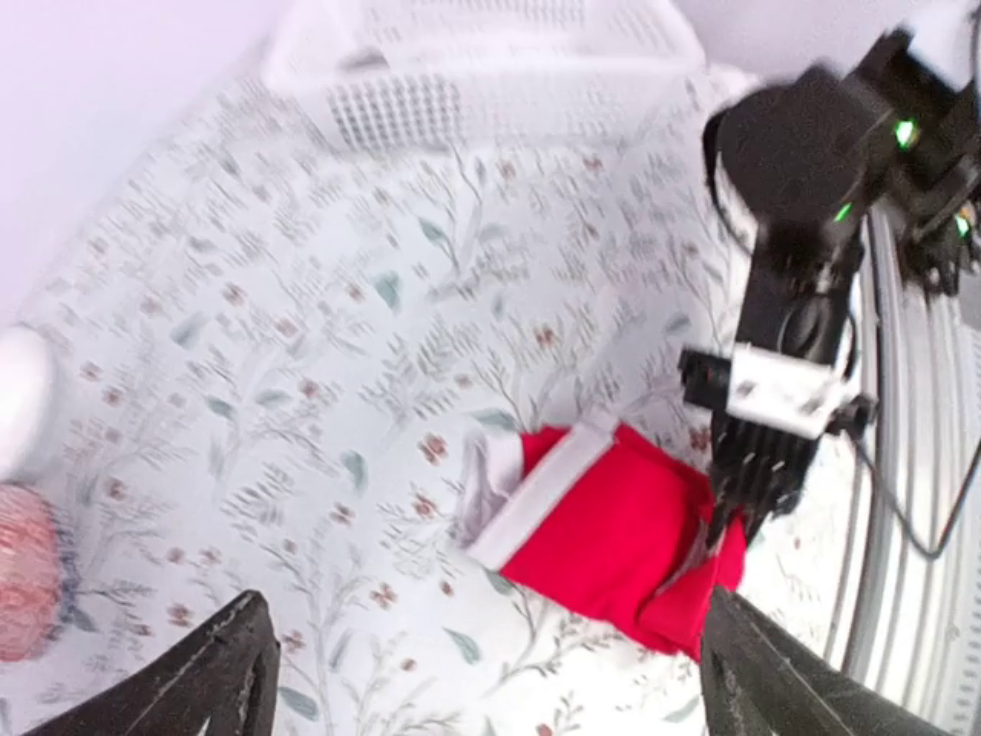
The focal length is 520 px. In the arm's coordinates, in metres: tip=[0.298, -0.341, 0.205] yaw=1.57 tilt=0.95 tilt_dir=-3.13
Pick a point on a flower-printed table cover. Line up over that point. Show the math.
Flower-printed table cover: at (287, 322)
Where the gripper would land: (496, 625)
Gap right in the image ≈ -0.147 m
Gap up in the image ≈ 0.197 m
Image right, in the arm's axes = (cos(yaw), sin(yaw)) = (cos(1.57), sin(1.57)) = (0.001, 1.000)
Image up, in the arm's axes = (-sin(yaw), cos(yaw)) = (-1.000, 0.001)
Move = gap right × image right + gap up × image up = -0.147 × (0.001, 1.000) + 0.197 × (-1.000, 0.001) = (-0.197, -0.147) m
New position = tip + move = (0.298, -0.341) + (-0.197, -0.147) = (0.101, -0.488) m
Length of the move = √((-0.197)² + (-0.147)²) = 0.246 m
Lined up before the move (within 0.02 m)? 0.246 ≥ 0.02, so no
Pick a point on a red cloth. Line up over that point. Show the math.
Red cloth: at (621, 529)
Where the gripper would land: (496, 625)
Gap right in the image ≈ 0.068 m
Gap up in the image ≈ 0.049 m
Image right, in the arm's axes = (cos(yaw), sin(yaw)) = (cos(1.57), sin(1.57)) = (0.001, 1.000)
Image up, in the arm's axes = (-sin(yaw), cos(yaw)) = (-1.000, 0.001)
Move = gap right × image right + gap up × image up = 0.068 × (0.001, 1.000) + 0.049 × (-1.000, 0.001) = (-0.049, 0.068) m
New position = tip + move = (0.298, -0.341) + (-0.049, 0.068) = (0.249, -0.273) m
Length of the move = √((-0.049)² + 0.068²) = 0.084 m
Lined up before the move (within 0.02 m)? 0.084 ≥ 0.02, so no
